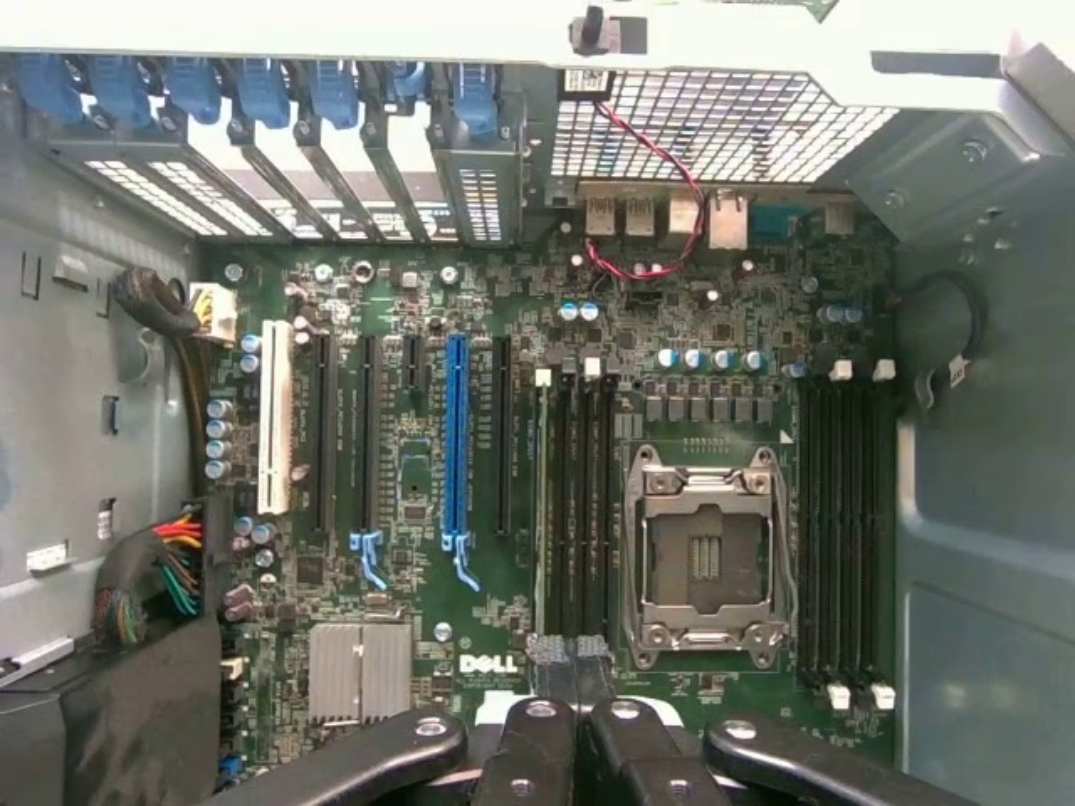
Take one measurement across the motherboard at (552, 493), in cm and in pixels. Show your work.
Real size ≈ 30.4 cm
Opposite edges: (233, 499), (887, 487)
Size in the image = √((887 - 233)² + (499 - 487)²) = 654 px
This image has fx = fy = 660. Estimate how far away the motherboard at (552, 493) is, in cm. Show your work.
Depth = focal length · real size / size in the image = 660 · 30.4 / 654 = 30.7 cm
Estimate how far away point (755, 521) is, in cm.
30.7
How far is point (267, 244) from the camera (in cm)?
30.7
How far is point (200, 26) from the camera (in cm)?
15.8
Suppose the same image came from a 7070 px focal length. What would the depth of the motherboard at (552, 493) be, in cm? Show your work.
Depth = focal length · real size / size in the image = 7070 · 30.4 / 654 = 328.6 cm
